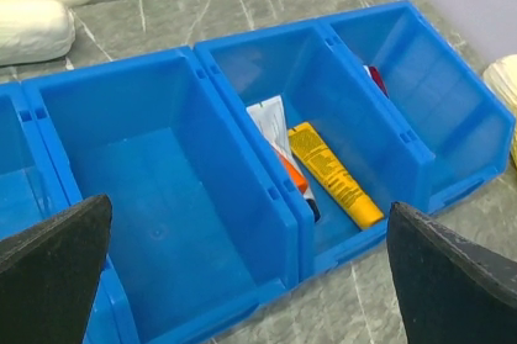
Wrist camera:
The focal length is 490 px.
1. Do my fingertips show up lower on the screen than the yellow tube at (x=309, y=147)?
Yes.
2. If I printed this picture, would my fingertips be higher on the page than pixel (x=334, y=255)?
Yes.
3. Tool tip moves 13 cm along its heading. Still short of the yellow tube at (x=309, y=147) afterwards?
yes
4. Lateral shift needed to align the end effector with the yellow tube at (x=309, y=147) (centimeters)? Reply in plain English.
5.0 cm to the right.
